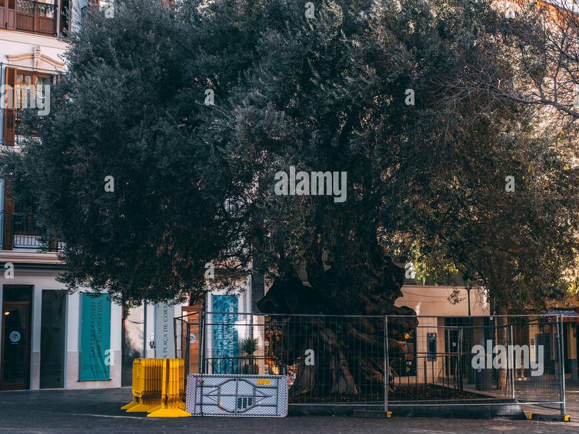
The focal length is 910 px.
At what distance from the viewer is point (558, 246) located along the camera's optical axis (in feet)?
60.3

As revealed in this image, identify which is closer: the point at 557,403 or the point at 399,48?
the point at 399,48

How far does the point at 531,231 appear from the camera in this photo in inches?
711

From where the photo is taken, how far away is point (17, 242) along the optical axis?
2863 centimetres

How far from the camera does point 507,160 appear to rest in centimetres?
1772

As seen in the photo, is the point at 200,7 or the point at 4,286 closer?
the point at 200,7

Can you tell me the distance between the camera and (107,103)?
692 inches

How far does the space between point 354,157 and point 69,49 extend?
23.0ft

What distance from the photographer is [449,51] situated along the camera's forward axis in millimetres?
16869

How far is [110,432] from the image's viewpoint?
1529cm

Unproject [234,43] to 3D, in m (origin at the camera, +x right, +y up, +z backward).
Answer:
(-1.12, 3.56, -18.68)

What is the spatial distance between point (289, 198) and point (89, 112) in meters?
4.40

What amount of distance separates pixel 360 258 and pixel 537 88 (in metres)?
4.82

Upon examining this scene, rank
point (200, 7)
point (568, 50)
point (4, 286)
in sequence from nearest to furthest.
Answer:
point (568, 50) → point (200, 7) → point (4, 286)

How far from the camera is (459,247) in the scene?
19.0 metres

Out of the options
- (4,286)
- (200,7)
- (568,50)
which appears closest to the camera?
(568,50)

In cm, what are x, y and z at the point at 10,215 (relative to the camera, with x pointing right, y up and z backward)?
(-857, 5, -2822)

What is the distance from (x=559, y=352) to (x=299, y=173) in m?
6.60

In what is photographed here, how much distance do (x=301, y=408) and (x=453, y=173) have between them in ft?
18.4

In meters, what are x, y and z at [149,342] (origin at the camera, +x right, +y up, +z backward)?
(-4.86, -4.36, -31.75)

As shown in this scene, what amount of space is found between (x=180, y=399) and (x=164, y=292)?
2396 millimetres

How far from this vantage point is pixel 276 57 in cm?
1718

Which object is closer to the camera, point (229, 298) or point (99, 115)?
point (99, 115)
